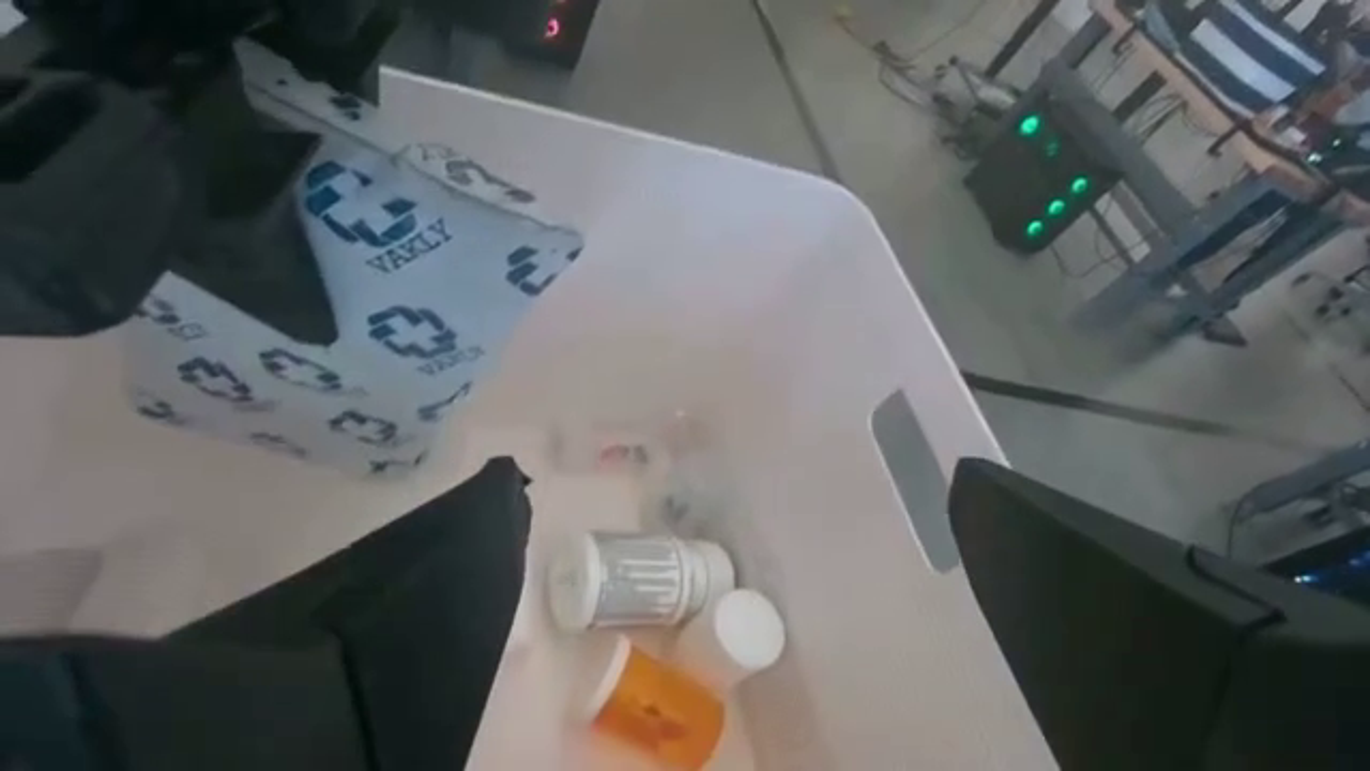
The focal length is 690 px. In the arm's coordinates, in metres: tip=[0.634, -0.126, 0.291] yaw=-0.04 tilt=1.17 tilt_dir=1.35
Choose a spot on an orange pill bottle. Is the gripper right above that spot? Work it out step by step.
Orange pill bottle: pixel (653, 707)
Where the gripper would land: below the picture
Gap right in the picture ≈ 0.085 m
Gap up in the picture ≈ 0.059 m
Picture right, in the arm's axes = (cos(yaw), sin(yaw)) = (cos(-0.04), sin(-0.04)) = (0.999, -0.040)
Picture up, in the arm's axes = (-sin(yaw), cos(yaw)) = (0.040, 0.999)
Move = gap right · picture right + gap up · picture up = 0.085 · (0.999, -0.040) + 0.059 · (0.040, 0.999) = (0.087, 0.056) m
New position = tip + move = (0.634, -0.126) + (0.087, 0.056) = (0.721, -0.070) m
Length of the move = √(0.087² + 0.056²) = 0.103 m
Lined up (within 0.02 m)? 0.103 ≥ 0.02, so no
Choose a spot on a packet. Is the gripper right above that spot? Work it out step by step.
Packet: pixel (352, 290)
Where the gripper would land: below the picture
Gap right in the picture ≈ -0.083 m
Gap up in the picture ≈ 0.089 m
Picture right, in the arm's axes = (cos(yaw), sin(yaw)) = (cos(-0.04), sin(-0.04)) = (0.999, -0.040)
Picture up, in the arm's axes = (-sin(yaw), cos(yaw)) = (0.040, 0.999)
Move = gap right · picture right + gap up · picture up = -0.083 · (0.999, -0.040) + 0.089 · (0.040, 0.999) = (-0.079, 0.092) m
New position = tip + move = (0.634, -0.126) + (-0.079, 0.092) = (0.555, -0.034) m
Length of the move = √((-0.079)² + 0.092²) = 0.121 m
Lined up (within 0.02 m)? 0.121 ≥ 0.02, so no
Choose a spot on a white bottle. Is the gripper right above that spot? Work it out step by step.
White bottle: pixel (638, 579)
Where the gripper would land: below the picture
Gap right in the picture ≈ 0.065 m
Gap up in the picture ≈ 0.113 m
Picture right, in the arm's axes = (cos(yaw), sin(yaw)) = (cos(-0.04), sin(-0.04)) = (0.999, -0.040)
Picture up, in the arm's axes = (-sin(yaw), cos(yaw)) = (0.040, 0.999)
Move = gap right · picture right + gap up · picture up = 0.065 · (0.999, -0.040) + 0.113 · (0.040, 0.999) = (0.069, 0.110) m
New position = tip + move = (0.634, -0.126) + (0.069, 0.110) = (0.703, -0.016) m
Length of the move = √(0.069² + 0.110²) = 0.130 m
Lined up (within 0.02 m)? 0.130 ≥ 0.02, so no
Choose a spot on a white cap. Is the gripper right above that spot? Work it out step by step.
White cap: pixel (748, 630)
Where the gripper would land: below the picture
Gap right in the picture ≈ 0.118 m
Gap up in the picture ≈ 0.089 m
Picture right, in the arm's axes = (cos(yaw), sin(yaw)) = (cos(-0.04), sin(-0.04)) = (0.999, -0.040)
Picture up, in the arm's axes = (-sin(yaw), cos(yaw)) = (0.040, 0.999)
Move = gap right · picture right + gap up · picture up = 0.118 · (0.999, -0.040) + 0.089 · (0.040, 0.999) = (0.121, 0.084) m
New position = tip + move = (0.634, -0.126) + (0.121, 0.084) = (0.755, -0.042) m
Length of the move = √(0.121² + 0.084²) = 0.147 m
Lined up (within 0.02 m)? 0.147 ≥ 0.02, so no
